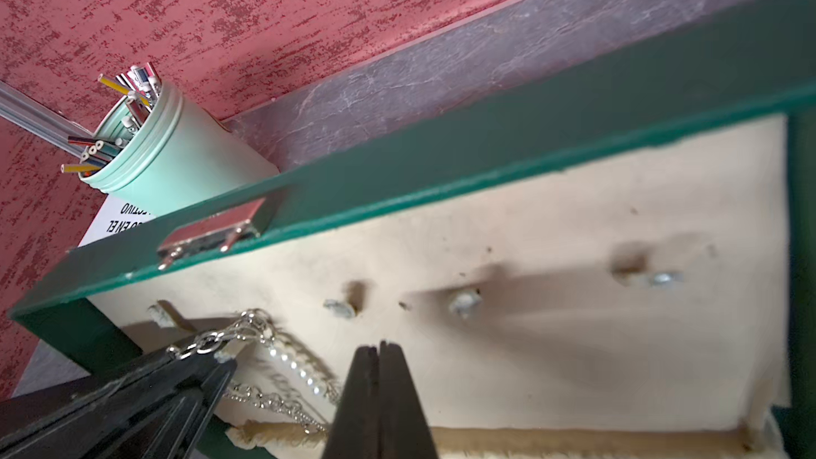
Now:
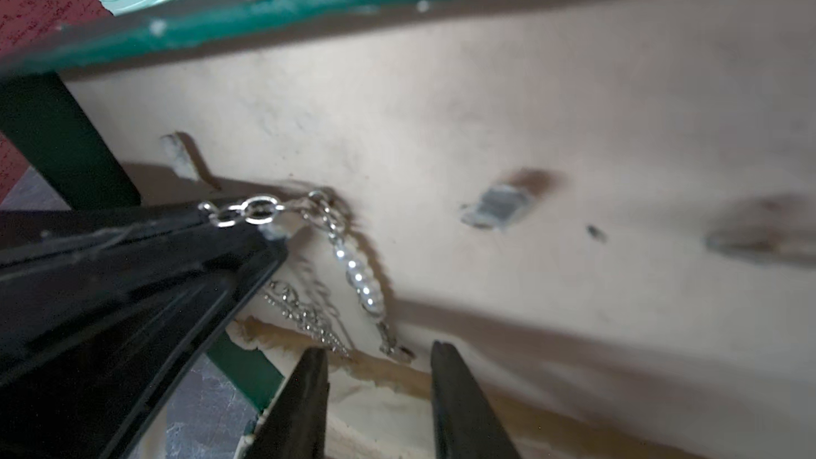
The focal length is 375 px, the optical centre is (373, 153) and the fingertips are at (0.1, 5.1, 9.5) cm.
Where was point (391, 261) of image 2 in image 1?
[317, 347]
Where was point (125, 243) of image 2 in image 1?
[123, 388]
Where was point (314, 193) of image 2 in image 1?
[248, 315]
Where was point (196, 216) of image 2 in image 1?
[167, 356]
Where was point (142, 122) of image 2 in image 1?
[135, 300]
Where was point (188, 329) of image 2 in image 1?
[176, 436]
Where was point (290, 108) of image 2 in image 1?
[221, 275]
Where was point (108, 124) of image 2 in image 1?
[110, 308]
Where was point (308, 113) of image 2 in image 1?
[232, 276]
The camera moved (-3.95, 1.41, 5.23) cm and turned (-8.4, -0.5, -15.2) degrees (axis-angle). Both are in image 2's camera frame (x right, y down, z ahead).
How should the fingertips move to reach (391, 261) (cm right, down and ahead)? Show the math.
In image 1: (317, 347)
Lens distortion: small
With the camera's turn undone = (317, 347) rotated by (8.4, 0.5, 15.2) degrees = (284, 263)
Disparity in x = 284 − 391 = -107 px
Pixels from centre = 284 − 373 = -89 px
Depth = (focal length × move right − pixels from centre × move ahead) / disparity = (375 × (-3.95) − (-89) × 5.23) / (-107) = (-1481.25 − (-465.47)) / (-107) = -1015.78 / (-107) = 9.5 cm
Right of the camera ≈ 0.5 cm
Down from the camera ≈ 2.6 cm
From the fingertips = (right, down, depth) − fingertips = (0.5, 2.6, 9.5) − (0.1, 5.1, 9.5) = (0.4, -2.5, 0.0) cm
Would closing now pinch that exact spot? no
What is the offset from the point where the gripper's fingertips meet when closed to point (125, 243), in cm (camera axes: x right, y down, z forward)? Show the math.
In image 1: (123, 388)
Lens distortion: small, but non-square pixels can throw off triangulation
Depth by eye ≈ 7.7 cm
Right of the camera ≈ -5.1 cm
Down from the camera ≈ 1.7 cm
From the fingertips = (right, down, depth) − fingertips = (-5.1, 1.7, 7.7) − (0.1, 5.1, 9.5) = (-5.2, -3.4, -1.8) cm
Would closing now pinch that exact spot? no
